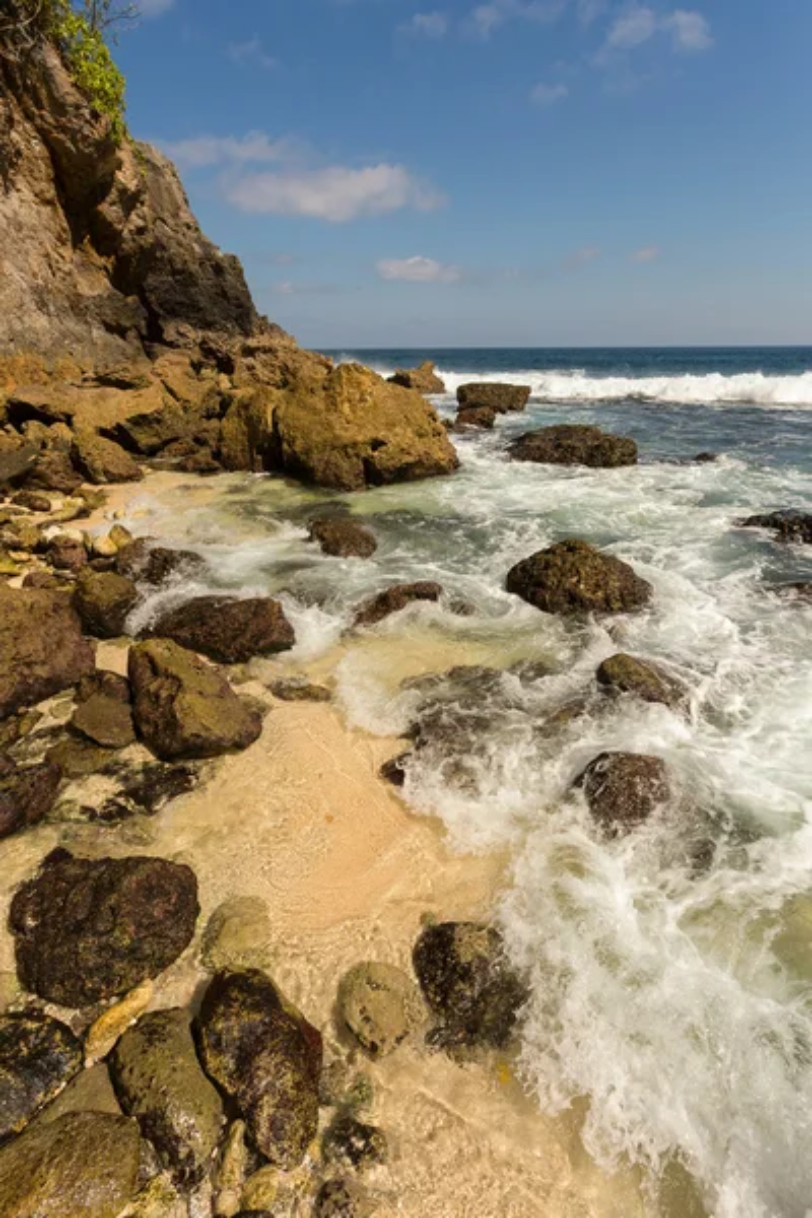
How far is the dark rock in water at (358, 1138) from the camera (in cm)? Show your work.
Endpoints: (321, 1143), (387, 1143)
Actual size ≈ 28.9 cm
Apparent size = 387 − 321 = 66 px
Focal length ≈ 620 px
Depth = focal length × actual size / apparent size = 620 × 28.9 / 66 = 271.5 cm
